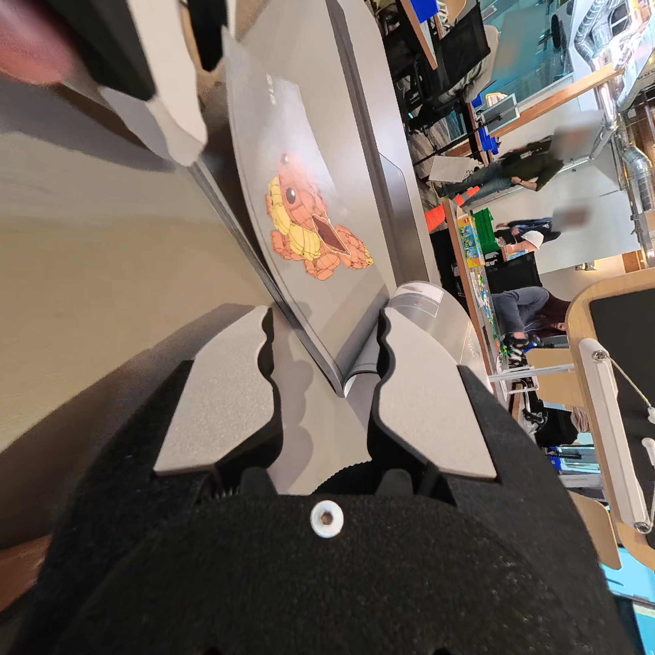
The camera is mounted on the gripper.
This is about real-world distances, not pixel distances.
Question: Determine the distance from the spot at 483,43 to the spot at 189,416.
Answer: 376.0 centimetres

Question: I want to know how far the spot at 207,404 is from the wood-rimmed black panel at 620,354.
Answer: 41.1 centimetres

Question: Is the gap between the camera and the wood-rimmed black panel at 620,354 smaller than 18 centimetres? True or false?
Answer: false

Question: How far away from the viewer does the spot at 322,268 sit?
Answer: 19.6 centimetres

